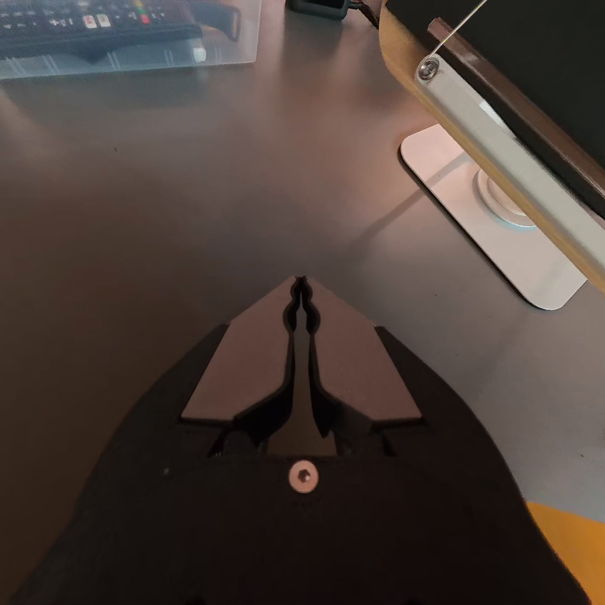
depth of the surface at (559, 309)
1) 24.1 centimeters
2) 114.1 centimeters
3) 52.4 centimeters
1) 24.1 centimeters
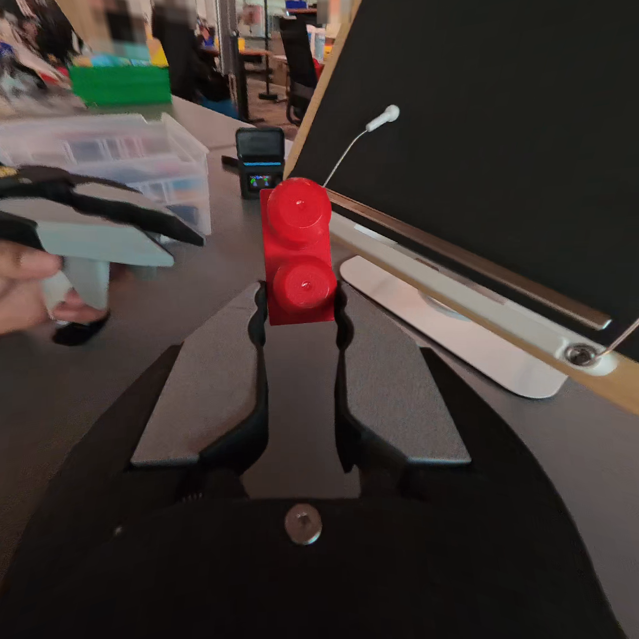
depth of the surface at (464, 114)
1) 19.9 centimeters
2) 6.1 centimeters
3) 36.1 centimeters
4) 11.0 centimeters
1) 19.9 centimeters
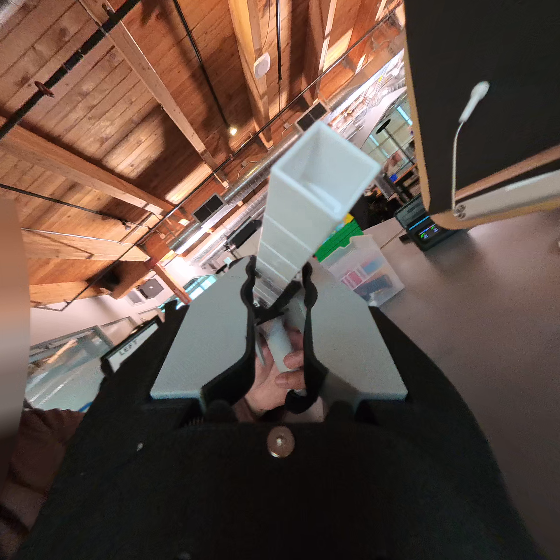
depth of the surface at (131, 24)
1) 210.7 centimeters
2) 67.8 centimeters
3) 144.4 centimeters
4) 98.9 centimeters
1) 210.7 centimeters
